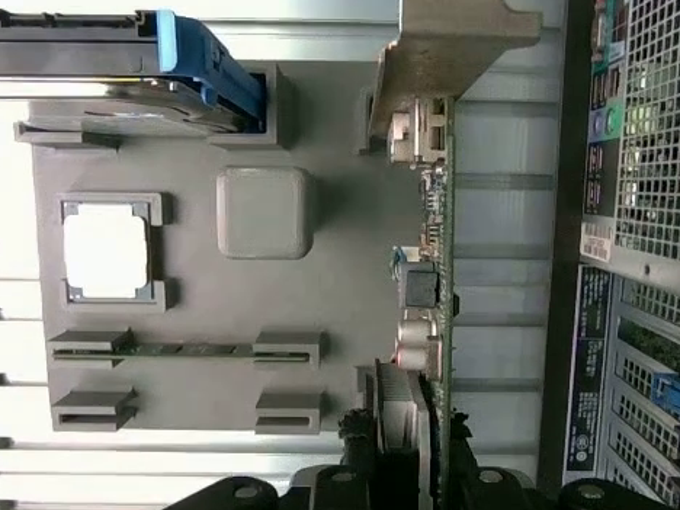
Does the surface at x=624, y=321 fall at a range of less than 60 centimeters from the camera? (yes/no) Yes.
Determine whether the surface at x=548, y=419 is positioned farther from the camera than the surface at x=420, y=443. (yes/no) Yes.
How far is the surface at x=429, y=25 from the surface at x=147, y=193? Roughly 25.0 centimeters.
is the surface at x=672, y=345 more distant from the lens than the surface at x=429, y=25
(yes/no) Yes.
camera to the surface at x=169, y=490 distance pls Roughly 34.9 centimeters.
